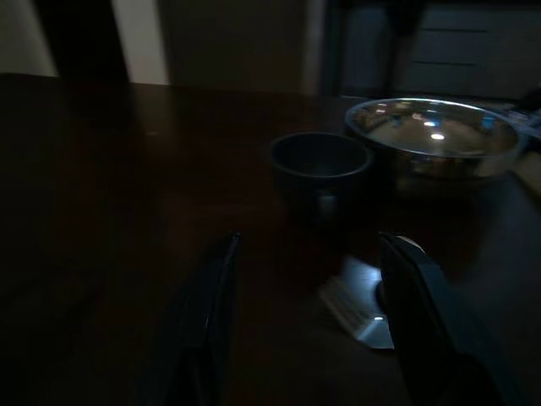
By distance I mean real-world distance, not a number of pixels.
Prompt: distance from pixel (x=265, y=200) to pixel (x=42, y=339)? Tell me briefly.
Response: Estimated: 232 mm.

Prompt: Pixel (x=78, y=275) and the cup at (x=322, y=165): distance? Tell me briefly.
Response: 258 mm

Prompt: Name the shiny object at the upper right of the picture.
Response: A metal bowl

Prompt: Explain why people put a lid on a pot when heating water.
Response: A lid keeps heat and steam in, so the water boils sooner.

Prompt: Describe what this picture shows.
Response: In a dimly lit room, two dark gripper fingers reach over a table holding a dark cup, a shiny metal bowl and a small shiny object.

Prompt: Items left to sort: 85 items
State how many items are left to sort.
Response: There are 85 items left to sort.

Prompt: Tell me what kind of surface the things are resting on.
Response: They are resting on a dark, smooth tabletop.

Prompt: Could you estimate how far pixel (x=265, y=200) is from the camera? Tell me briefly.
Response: I'd estimate 383 mm.

